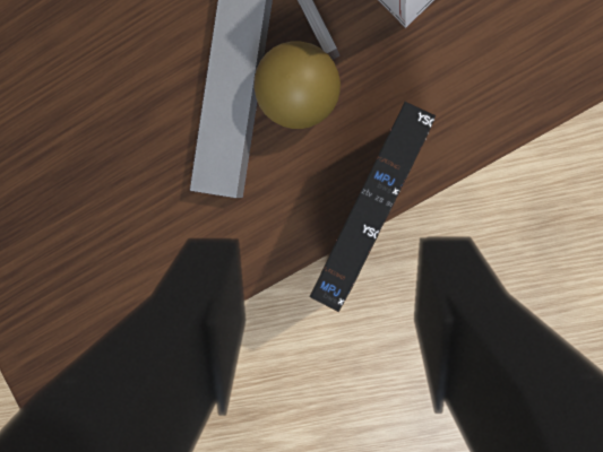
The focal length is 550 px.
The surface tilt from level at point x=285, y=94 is 23 deg.
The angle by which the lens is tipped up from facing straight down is 11 deg.
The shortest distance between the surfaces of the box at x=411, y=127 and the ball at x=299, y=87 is 0.04 m.
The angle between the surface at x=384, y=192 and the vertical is 90 deg.
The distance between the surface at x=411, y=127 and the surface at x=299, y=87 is 0.08 m.
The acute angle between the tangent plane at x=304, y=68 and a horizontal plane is 24 deg.
